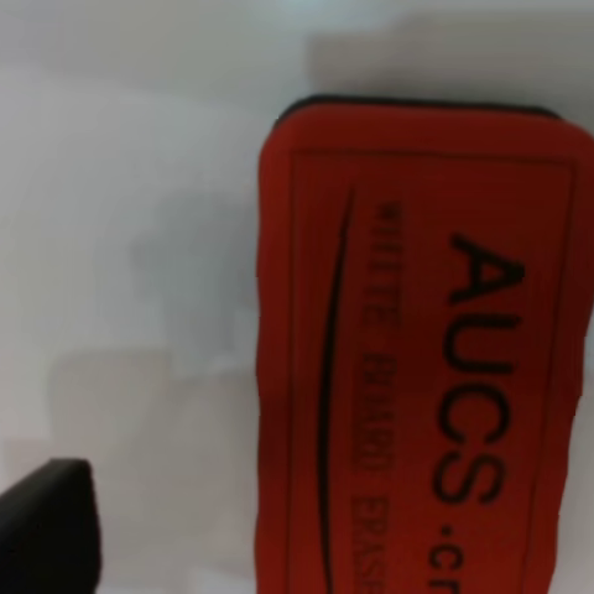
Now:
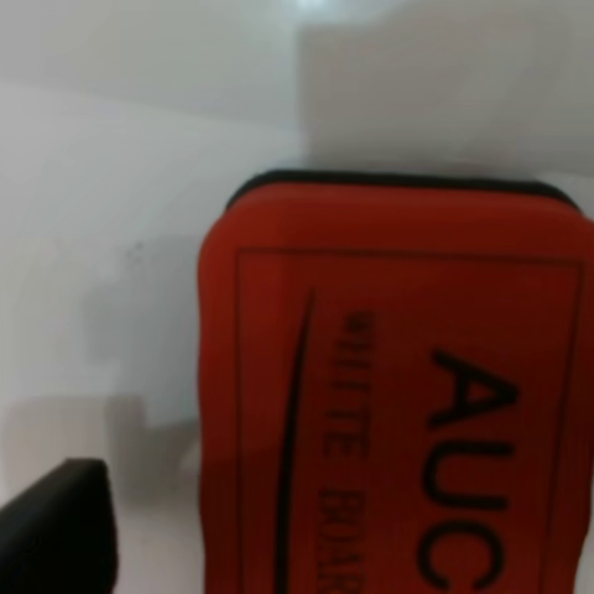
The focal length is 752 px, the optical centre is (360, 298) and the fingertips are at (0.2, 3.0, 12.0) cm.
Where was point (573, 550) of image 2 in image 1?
[569, 409]
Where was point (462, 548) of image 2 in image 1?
[475, 407]
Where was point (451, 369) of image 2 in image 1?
[466, 252]
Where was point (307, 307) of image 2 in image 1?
[348, 200]
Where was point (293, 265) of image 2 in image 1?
[337, 164]
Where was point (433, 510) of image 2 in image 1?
[452, 374]
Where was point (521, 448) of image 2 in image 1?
[526, 321]
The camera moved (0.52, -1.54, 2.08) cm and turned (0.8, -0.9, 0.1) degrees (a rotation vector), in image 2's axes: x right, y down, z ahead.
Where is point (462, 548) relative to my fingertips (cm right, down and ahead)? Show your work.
In image 1: (475, 407)
Lens distortion: small
With the camera's turn undone = (475, 407) rotated by (-0.8, 0.9, -0.1) degrees = (488, 418)
Shift in y = 418 − 548 = -130 px
Pixels from centre = 418 − 298 = 120 px
Depth = (focal length × move down − pixels from centre × move ahead) ÷ shift = (752 × (-1.54) − 120 × 2.08) ÷ (-130) = (-1158.08 − 249.6) ÷ (-130) = -1407.68 ÷ (-130) = 10.8 cm
Right of the camera = (x − centre x) × depth ÷ focal length = (462 − 360) × 10.8 ÷ 752 = 1.5 cm
Down from the camera = (y − centre y) × depth ÷ focal length = (548 − 298) × 10.8 ÷ 752 = 3.6 cm
From the fingertips = (right, down, depth) − fingertips = (1.5, 3.6, 10.8) − (0.2, 3.0, 12.0) = (1.3, 0.6, -1.2) cm
Between the fingers? yes
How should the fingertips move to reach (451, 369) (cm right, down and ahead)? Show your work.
In image 1: (466, 252)
Lens distortion: small
With the camera's turn undone = (466, 252) rotated by (-0.8, 0.9, -0.1) degrees = (478, 262)
Shift in y = 262 − 369 = -107 px
Pixels from centre = 262 − 298 = -36 px
Depth = (focal length × move down − pixels from centre × move ahead) ÷ shift = (752 × (-1.54) − (-36) × 2.08) ÷ (-107) = (-1158.08 − (-74.88)) ÷ (-107) = -1083.2 ÷ (-107) = 10.1 cm
Right of the camera = (x − centre x) × depth ÷ focal length = (451 − 360) × 10.1 ÷ 752 = 1.2 cm
Down from the camera = (y − centre y) × depth ÷ focal length = (369 − 298) × 10.1 ÷ 752 = 1.0 cm
From the fingertips = (right, down, depth) − fingertips = (1.2, 1.0, 10.1) − (0.2, 3.0, 12.0) = (1.0, -2.0, -1.9) cm
Between the fingers? no
